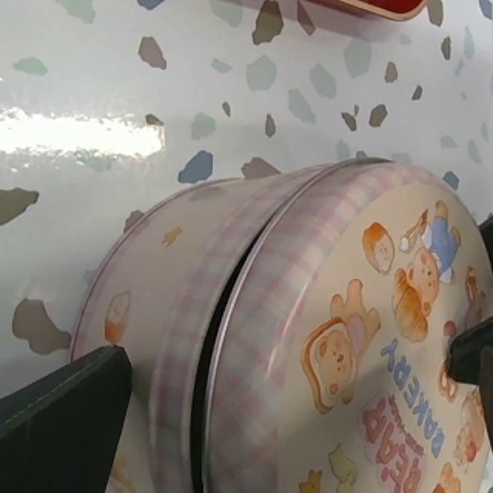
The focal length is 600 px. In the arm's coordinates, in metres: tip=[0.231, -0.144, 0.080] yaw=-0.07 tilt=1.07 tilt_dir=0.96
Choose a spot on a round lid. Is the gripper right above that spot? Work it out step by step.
Round lid: pixel (345, 458)
Spot straight below the gripper: (303, 358)
Error right in the image ~ 0.008 m
Error up in the image ~ -0.026 m
Image right, in the arm's axes = (cos(yaw), sin(yaw)) = (cos(-0.07), sin(-0.07)) = (0.998, -0.070)
Image up, in the arm's axes = (-sin(yaw), cos(yaw)) = (0.070, 0.998)
Move = error right * image right + error up * image up = 0.008 * (0.998, -0.070) + (-0.026) * (0.070, 0.998) = (0.006, -0.027) m
Target = tip + move = (0.231, -0.144) + (0.006, -0.027) = (0.237, -0.171) m
Distance to move = sqrt(0.006**2 + (-0.027)**2) = 0.028 m
Lined up (within 0.02 m)? 0.028 >= 0.02, so no
